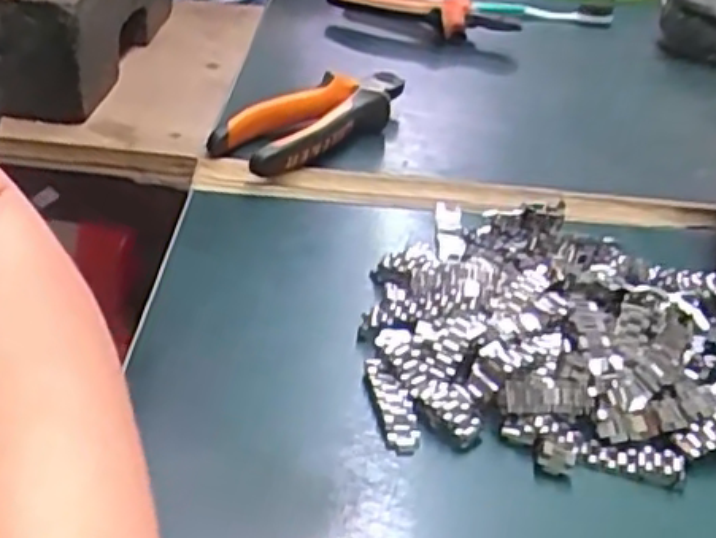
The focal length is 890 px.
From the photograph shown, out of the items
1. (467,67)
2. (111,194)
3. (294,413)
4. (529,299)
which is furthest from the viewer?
(467,67)

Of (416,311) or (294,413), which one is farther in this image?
(416,311)

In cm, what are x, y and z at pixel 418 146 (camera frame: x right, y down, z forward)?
(3.7, -7.6, 56.0)

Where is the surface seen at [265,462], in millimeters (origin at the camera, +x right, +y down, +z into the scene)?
(-33, 70, 319)

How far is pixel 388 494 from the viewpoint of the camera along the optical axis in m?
0.318

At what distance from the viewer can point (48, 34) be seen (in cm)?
54.4

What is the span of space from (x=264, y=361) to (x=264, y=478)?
7.0 centimetres

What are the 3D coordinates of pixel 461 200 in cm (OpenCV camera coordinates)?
(5.7, -3.8, 50.6)

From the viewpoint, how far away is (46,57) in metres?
0.555

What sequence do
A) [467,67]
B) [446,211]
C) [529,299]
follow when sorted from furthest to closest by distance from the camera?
1. [467,67]
2. [446,211]
3. [529,299]

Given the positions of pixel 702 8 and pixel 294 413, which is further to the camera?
pixel 702 8

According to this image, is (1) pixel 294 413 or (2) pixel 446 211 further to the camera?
(2) pixel 446 211

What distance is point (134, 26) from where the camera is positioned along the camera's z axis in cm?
73.1

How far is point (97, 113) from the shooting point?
0.597 metres

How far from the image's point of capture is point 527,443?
0.342 meters

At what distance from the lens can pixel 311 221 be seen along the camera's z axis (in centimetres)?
48.7

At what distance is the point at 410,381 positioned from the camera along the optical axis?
35.9cm

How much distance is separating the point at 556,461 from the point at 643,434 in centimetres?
3.9

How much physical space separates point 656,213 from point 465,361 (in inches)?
8.15

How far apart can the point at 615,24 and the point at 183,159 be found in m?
0.468

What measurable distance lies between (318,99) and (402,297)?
21.1 centimetres

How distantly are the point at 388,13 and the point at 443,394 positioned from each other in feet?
1.619

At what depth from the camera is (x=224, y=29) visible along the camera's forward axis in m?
0.767
